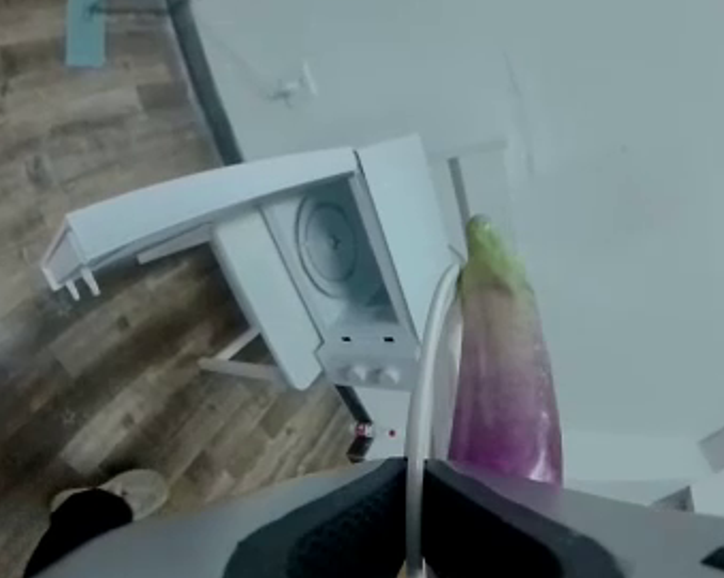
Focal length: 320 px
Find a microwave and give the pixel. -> x=338, y=263
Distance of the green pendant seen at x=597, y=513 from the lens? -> Not visible
